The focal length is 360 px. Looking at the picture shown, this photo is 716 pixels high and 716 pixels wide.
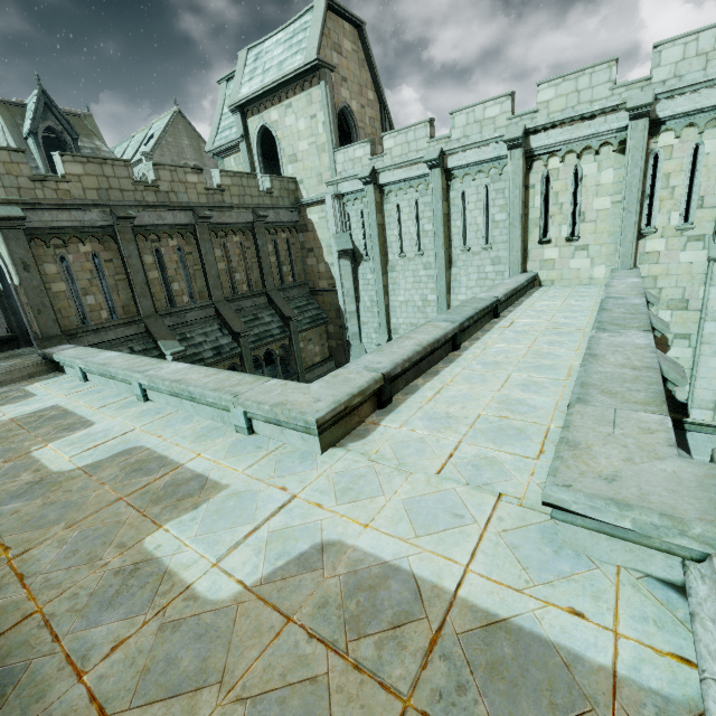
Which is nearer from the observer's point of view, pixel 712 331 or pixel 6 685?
pixel 6 685

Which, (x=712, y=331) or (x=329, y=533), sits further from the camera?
(x=712, y=331)

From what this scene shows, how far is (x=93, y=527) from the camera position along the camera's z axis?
3699mm

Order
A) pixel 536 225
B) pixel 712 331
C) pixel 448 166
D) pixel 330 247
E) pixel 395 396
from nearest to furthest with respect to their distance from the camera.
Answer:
pixel 395 396
pixel 712 331
pixel 536 225
pixel 448 166
pixel 330 247

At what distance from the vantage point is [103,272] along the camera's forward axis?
43.1 feet

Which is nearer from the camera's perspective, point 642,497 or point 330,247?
point 642,497

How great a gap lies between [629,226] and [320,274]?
571 inches

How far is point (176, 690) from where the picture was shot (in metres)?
2.18

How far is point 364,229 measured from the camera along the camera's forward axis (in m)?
18.9

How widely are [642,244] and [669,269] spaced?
3.94 ft

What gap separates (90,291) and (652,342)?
1605cm

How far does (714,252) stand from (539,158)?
6425mm

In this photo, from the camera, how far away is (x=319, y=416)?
4250 mm

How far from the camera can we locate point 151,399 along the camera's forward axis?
278 inches

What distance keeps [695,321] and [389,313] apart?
39.6 feet

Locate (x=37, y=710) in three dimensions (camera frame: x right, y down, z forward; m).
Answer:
(-1.94, 2.14, 2.17)

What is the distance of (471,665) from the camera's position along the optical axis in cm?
212

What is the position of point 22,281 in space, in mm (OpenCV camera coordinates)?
(-10485, -2398, 11203)

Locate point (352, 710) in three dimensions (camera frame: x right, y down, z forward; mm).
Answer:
(-28, 1952, 1979)

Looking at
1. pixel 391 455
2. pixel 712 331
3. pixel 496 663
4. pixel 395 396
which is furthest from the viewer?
pixel 712 331

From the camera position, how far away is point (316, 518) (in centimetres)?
346

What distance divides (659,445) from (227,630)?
3.64m

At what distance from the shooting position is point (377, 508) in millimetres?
3475
